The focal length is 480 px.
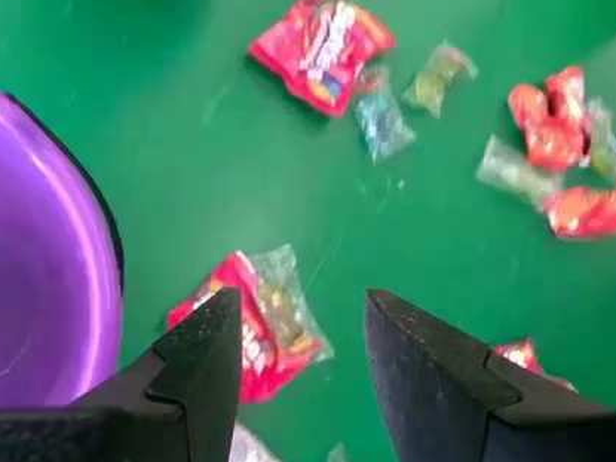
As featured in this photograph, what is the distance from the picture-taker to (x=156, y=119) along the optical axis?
300 mm

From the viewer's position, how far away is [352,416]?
0.321 m

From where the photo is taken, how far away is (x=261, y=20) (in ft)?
1.108

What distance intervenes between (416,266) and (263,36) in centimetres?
19.5

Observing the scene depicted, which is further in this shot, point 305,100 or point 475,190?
point 475,190

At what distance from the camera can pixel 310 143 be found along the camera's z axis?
33.8cm

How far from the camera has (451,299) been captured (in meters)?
0.363

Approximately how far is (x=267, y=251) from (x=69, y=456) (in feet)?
0.921

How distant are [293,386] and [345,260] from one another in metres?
0.090

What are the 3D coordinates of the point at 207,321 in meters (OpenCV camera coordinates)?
(-0.018, 0.016, 0.085)

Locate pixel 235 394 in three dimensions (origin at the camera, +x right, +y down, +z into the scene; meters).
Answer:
(-0.015, 0.033, 0.096)

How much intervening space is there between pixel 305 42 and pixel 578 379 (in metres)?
0.332

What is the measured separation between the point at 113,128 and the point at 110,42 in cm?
5.8

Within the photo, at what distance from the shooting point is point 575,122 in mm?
413

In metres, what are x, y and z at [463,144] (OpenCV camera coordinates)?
(0.120, -0.067, 0.386)

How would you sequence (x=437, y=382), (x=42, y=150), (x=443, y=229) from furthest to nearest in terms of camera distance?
(x=443, y=229)
(x=42, y=150)
(x=437, y=382)

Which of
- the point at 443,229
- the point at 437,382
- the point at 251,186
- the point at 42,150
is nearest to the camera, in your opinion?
the point at 437,382

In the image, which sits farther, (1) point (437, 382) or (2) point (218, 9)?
(2) point (218, 9)

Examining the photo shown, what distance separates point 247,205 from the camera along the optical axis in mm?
315

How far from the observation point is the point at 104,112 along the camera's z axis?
0.945 feet

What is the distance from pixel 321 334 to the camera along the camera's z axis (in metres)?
0.319

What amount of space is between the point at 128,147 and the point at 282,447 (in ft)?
0.691

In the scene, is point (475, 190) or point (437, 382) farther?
point (475, 190)
